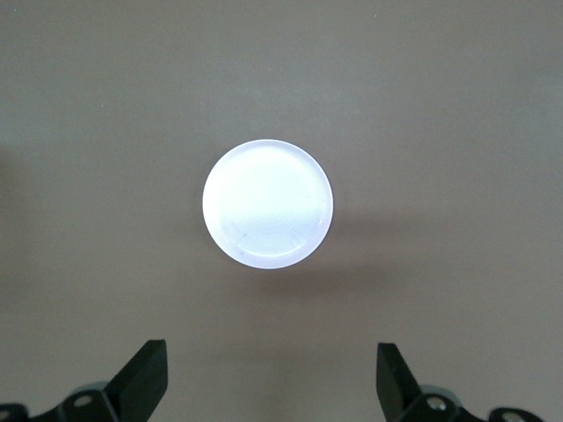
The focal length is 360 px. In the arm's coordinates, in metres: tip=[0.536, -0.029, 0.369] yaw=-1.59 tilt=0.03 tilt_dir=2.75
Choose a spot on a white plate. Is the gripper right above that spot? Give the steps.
White plate: pixel (267, 204)
Going straight down, the gripper lands at: (291, 226)
Gap right in the picture ~ -0.035 m
Gap up in the picture ~ 0.033 m
Picture right, in the arm's axes = (cos(yaw), sin(yaw)) = (cos(-1.59), sin(-1.59)) = (-0.019, -1.000)
Picture up, in the arm's axes = (-sin(yaw), cos(yaw)) = (1.000, -0.019)
Move = gap right * picture right + gap up * picture up = -0.035 * (-0.019, -1.000) + 0.033 * (1.000, -0.019) = (0.034, 0.034) m
Target = tip + move = (0.536, -0.029) + (0.034, 0.034) = (0.570, 0.005) m
Distance to move = sqrt(0.034**2 + 0.034**2) = 0.048 m
Lined up (within 0.02 m)? 0.048 >= 0.02, so no
